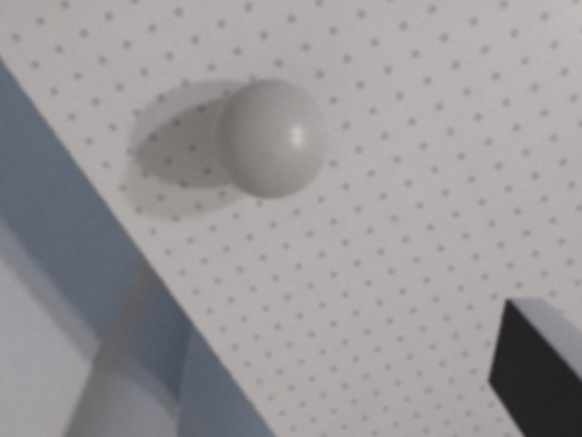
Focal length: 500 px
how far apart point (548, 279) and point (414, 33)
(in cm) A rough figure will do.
~17cm
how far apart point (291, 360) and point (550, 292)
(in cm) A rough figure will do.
~16cm
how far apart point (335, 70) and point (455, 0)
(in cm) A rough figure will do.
~6cm
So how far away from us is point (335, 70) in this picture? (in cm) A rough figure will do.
~25cm
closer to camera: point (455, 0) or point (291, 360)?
point (455, 0)
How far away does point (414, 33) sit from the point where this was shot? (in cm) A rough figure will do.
~25cm
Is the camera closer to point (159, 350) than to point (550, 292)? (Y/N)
N
